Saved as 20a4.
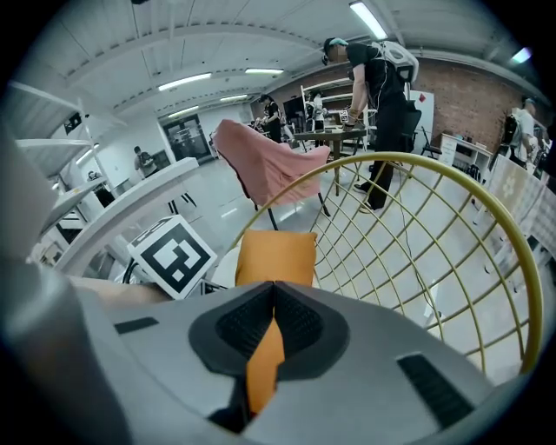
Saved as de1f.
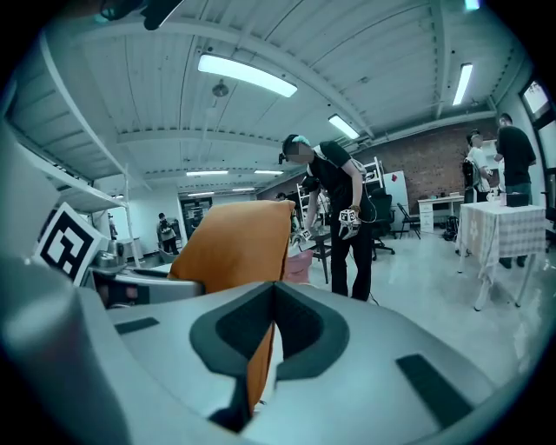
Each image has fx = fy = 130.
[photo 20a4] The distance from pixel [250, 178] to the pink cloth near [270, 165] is 183 mm.
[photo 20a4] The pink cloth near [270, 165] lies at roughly 686 mm from the camera.
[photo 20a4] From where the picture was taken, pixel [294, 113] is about 3797 mm away.
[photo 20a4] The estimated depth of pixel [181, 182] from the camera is 281 mm.
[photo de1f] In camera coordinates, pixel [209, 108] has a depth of 1327 mm.
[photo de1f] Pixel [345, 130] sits 2252 mm from the camera.
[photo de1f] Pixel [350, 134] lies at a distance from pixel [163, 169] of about 4903 mm.
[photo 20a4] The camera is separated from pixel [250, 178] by 802 mm.
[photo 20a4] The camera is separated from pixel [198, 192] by 317 mm.
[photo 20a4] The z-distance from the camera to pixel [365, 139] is 2632 mm.
